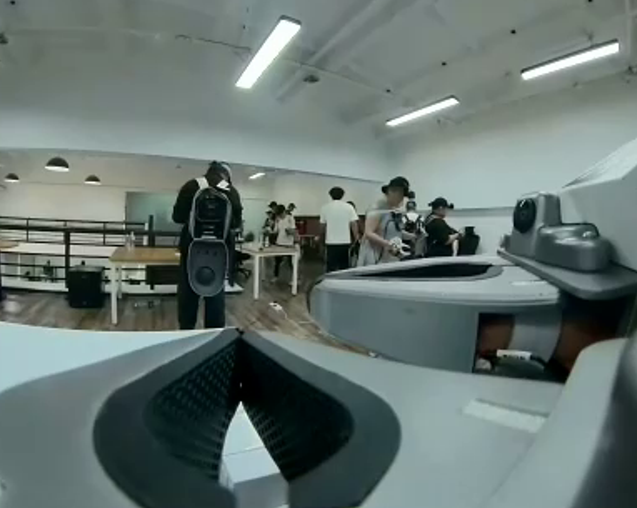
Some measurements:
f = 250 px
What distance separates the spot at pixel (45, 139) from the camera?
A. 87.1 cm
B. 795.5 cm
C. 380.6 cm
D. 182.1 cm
D
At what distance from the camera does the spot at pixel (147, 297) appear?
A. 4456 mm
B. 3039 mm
B
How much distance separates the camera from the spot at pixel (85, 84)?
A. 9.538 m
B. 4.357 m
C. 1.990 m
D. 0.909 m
C
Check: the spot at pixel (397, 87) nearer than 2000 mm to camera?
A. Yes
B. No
B
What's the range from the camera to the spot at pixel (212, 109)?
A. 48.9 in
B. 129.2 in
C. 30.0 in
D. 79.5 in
B
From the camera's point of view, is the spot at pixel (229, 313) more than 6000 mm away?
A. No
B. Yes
A
